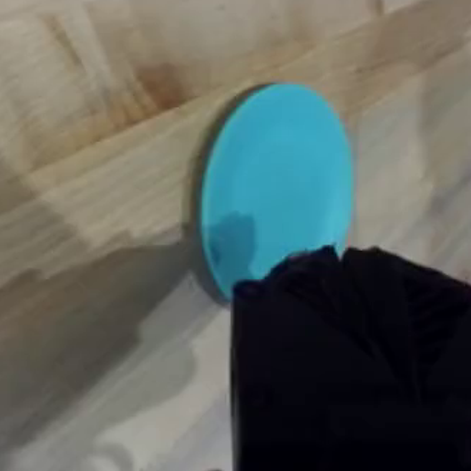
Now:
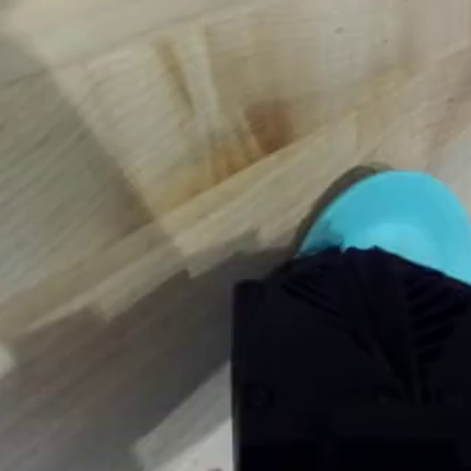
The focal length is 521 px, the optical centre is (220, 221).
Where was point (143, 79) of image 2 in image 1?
[34, 43]
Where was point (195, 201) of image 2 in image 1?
[96, 146]
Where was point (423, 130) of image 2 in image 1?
[332, 97]
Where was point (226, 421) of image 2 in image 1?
[157, 348]
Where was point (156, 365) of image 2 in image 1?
[77, 287]
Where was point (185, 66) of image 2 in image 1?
[71, 34]
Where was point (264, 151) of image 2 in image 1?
[160, 107]
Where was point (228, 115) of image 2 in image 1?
[119, 75]
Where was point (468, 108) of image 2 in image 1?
[382, 78]
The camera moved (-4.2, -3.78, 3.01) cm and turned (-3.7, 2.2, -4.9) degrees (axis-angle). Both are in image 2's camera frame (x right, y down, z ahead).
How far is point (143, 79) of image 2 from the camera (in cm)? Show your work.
In image 1: (34, 43)
Lens distortion: small
Corrected for the turn = (34, 43) rotated by (3.7, -2.2, 4.9) degrees = (24, -15)
Disparity in x = 24 - 143 = -119 px
Pixels from centre = 24 - 220 = -196 px
Depth = (focal length * move right - pixels from centre * move ahead) / disparity = (521 * (-4.2) - (-196) * 3.01) / (-119) = (-2188.2 - (-589.96)) / (-119) = -1598.24 / (-119) = 13.4 cm
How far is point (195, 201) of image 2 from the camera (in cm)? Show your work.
In image 1: (96, 146)
Lens distortion: small
Corrected for the turn = (96, 146) rotated by (3.7, -2.2, 4.9) degrees = (82, 99)
Disparity in x = 82 - 195 = -113 px
Pixels from centre = 82 - 220 = -138 px
Depth = (focal length * move right - pixels from centre * move ahead) / disparity = (521 * (-4.2) - (-138) * 3.01) / (-113) = (-2188.2 - (-415.38)) / (-113) = -1772.82 / (-113) = 15.7 cm
